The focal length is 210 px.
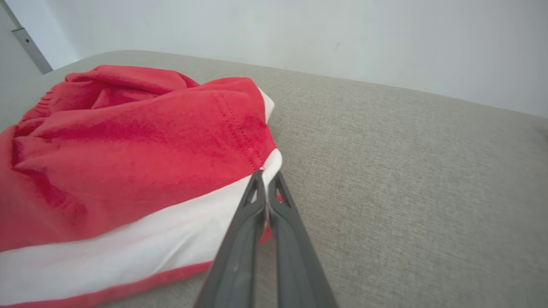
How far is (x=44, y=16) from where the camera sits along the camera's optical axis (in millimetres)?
804

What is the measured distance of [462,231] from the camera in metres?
0.131

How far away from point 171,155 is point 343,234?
0.123 meters

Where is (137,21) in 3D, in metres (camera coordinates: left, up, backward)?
(0.420, 0.459, -0.631)

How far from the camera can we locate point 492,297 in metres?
0.106

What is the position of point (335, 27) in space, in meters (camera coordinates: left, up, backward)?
(-0.128, 0.300, -0.436)

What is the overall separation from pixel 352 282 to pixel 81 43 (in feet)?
3.966

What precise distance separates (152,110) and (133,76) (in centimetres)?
8.9

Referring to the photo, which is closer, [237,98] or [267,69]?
[237,98]

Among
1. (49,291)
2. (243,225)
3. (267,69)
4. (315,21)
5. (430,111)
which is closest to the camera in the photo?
(243,225)

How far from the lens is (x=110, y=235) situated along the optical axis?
12.9 cm

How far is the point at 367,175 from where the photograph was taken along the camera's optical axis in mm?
166

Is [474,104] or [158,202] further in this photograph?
[474,104]

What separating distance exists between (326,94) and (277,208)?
228 mm

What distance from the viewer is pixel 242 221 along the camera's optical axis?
75mm

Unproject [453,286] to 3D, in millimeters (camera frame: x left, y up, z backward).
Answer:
(-99, -64, -111)

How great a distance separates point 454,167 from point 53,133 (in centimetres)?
29.2

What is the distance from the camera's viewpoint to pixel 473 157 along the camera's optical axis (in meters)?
0.176

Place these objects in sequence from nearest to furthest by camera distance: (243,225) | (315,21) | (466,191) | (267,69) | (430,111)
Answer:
(243,225)
(466,191)
(430,111)
(267,69)
(315,21)

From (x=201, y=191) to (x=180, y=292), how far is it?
59mm

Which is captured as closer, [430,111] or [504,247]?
[504,247]

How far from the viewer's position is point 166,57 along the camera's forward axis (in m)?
0.413

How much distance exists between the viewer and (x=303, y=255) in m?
0.062
